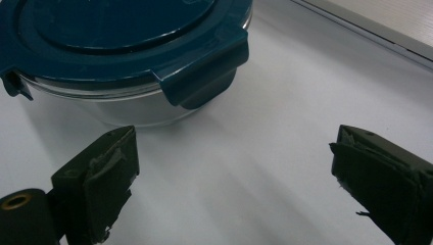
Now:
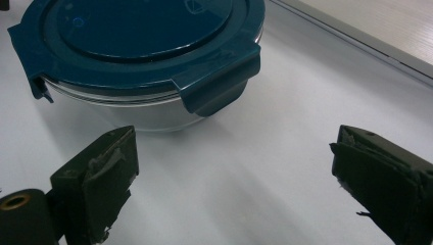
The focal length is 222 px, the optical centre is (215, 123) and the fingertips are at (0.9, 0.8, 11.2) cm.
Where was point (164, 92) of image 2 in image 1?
[145, 85]
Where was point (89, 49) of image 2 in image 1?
[66, 41]
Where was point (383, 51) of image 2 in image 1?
[388, 38]
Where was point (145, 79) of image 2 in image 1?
[127, 70]
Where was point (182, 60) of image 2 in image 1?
[164, 49]
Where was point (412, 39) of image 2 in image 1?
[419, 23]
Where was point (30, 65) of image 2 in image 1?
[1, 63]
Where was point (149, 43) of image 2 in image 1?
[130, 33]
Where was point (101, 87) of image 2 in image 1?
[81, 81]
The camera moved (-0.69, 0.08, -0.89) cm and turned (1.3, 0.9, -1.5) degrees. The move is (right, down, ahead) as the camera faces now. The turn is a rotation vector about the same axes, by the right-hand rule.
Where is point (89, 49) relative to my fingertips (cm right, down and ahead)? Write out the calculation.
Same point in image 1: (66, 41)
Lens distortion: small
With the camera's turn undone = (66, 41) rotated by (-1.3, -0.9, 1.5) degrees = (64, 42)
Shift in x = 64 - 89 = -25 px
Pixels from centre = 64 - 215 = -151 px
Depth = (focal length * move right - pixels from centre * move ahead) / shift = (222 * (-0.69) - (-151) * (-0.89)) / (-25) = (-153.18 - 134.39) / (-25) = -287.57 / (-25) = 11.5 cm
Right of the camera = (x - centre x) * depth / focal length = (89 - 215) * 11.5 / 222 = -6.5 cm
Down from the camera = (y - centre y) * depth / focal length = (49 - 123) * 11.5 / 222 = -3.8 cm
Offset = (right, down, depth) - fingertips = (-6.5, -3.8, 11.5) - (0.9, 0.8, 11.2) = (-7.4, -4.6, 0.3) cm
Between the fingers? no
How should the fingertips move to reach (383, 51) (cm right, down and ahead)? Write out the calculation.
Same point in image 1: (388, 38)
Lens distortion: small
With the camera's turn undone = (388, 38) rotated by (-1.3, -0.9, 1.5) degrees = (383, 49)
Shift in y = 49 - 51 = -2 px, too small to triangulate
Estimated depth ≈ 20.3 cm
Right of the camera = (x - centre x) * depth / focal length = (383 - 215) * 20.3 / 222 = 15.4 cm
Down from the camera = (y - centre y) * depth / focal length = (51 - 123) * 20.3 / 222 = -6.6 cm
Offset = (right, down, depth) - fingertips = (15.4, -6.6, 20.3) - (0.9, 0.8, 11.2) = (14.5, -7.4, 9.1) cm
Between the fingers? no
